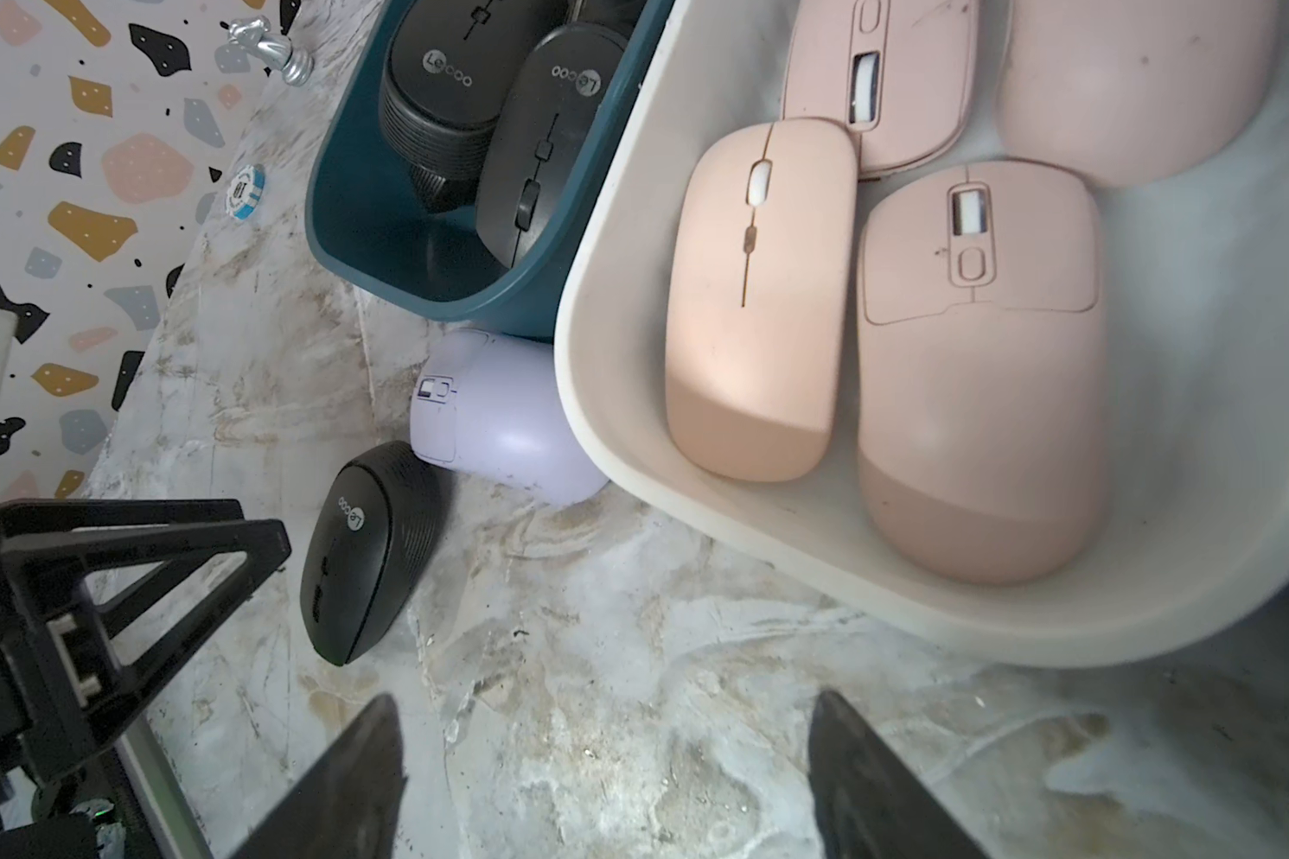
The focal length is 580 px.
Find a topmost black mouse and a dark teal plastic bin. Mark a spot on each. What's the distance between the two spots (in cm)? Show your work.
Topmost black mouse: at (490, 3), depth ≈ 23.5 cm
Dark teal plastic bin: at (409, 256), depth ≈ 30.6 cm
Difference in the image plane ≈ 9.8 cm
Depth difference = 30.6 - 23.5 = 7.1 cm
Straight-line distance = √(difference in the image plane² + depth difference²) = √(9.8² + 7.1²) = 12.1 cm
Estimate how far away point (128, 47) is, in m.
0.471
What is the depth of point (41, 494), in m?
0.509
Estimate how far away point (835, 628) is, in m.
0.178
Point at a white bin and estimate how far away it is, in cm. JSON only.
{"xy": [1262, 252], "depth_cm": 13.7}
